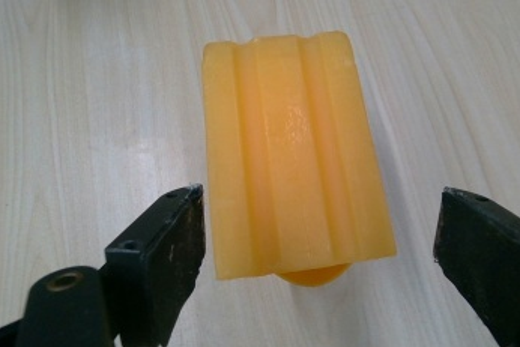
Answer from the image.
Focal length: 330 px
Operator: What's the actual width across the ribbed translucent orange soap bar in metres? Tell me briefly.
Robot: The breadth of the ribbed translucent orange soap bar is about 0.070m.
Operator: Work out how long the ribbed translucent orange soap bar is. [metres] Tell me briefly.
Robot: From one end to the other, the ribbed translucent orange soap bar is roughly 0.116m.
